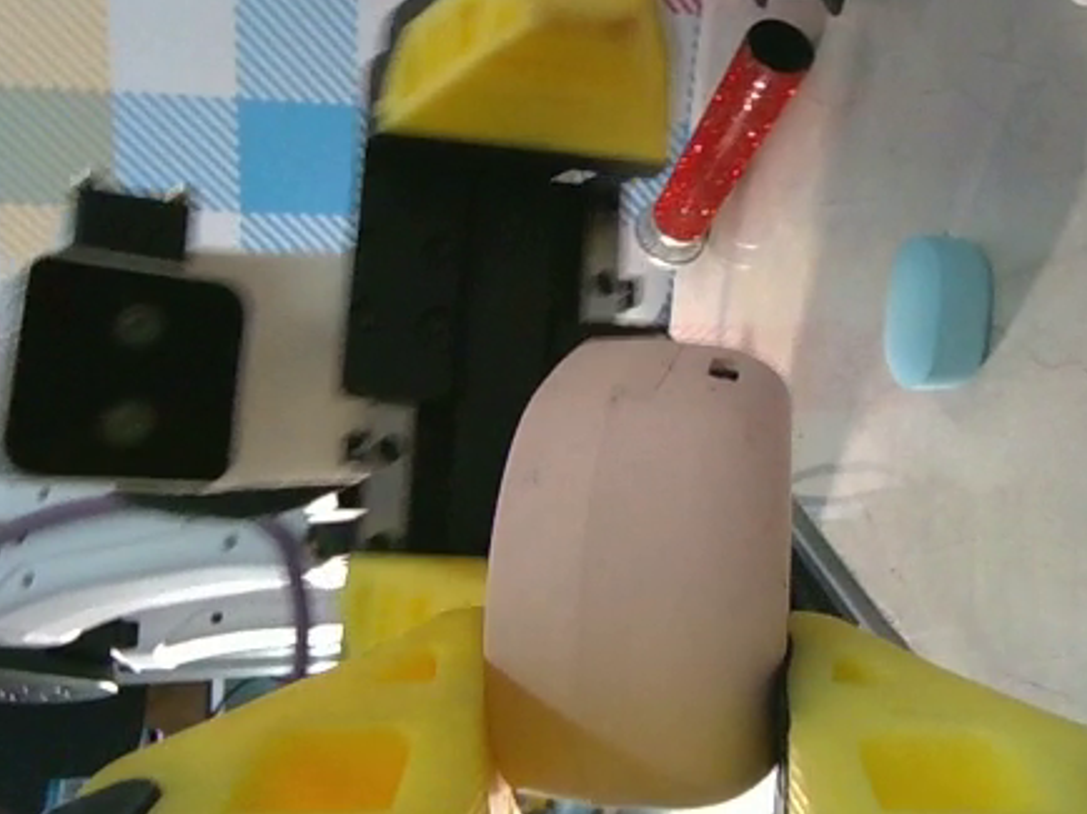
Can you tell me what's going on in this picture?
Yellow gripper fingers hold a pale pink, rounded object above a pale surface with a light blue object and a glittery red tube, with black and yellow robot parts and a checked cloth nearby.

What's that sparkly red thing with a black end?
A tube filled with red glitter

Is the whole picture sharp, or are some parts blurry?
Some parts are blurry, and the picture looks rather soft overall.

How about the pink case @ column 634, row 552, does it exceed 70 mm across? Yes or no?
no

